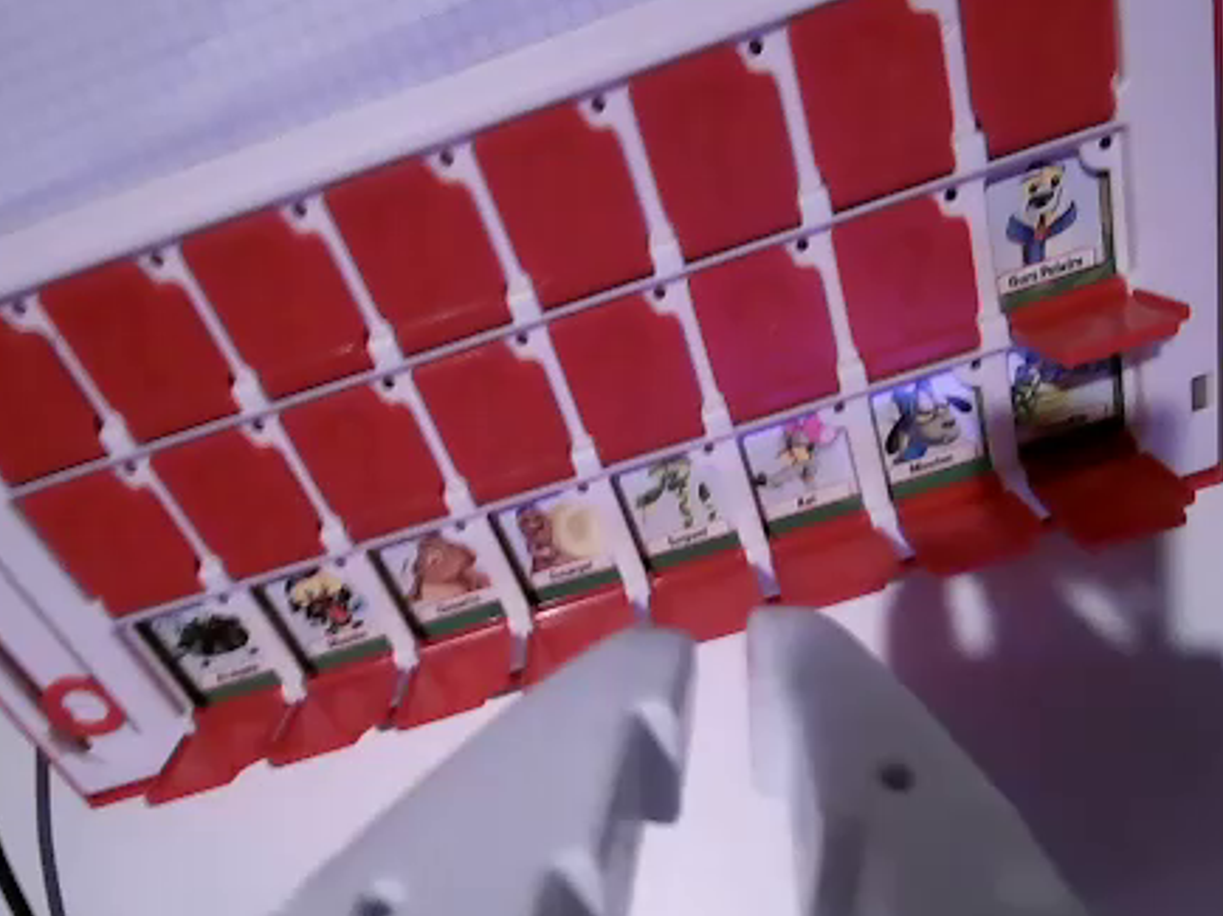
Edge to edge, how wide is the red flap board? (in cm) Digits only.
2.7
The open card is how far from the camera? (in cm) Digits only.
20.7
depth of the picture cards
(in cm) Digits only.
23.8
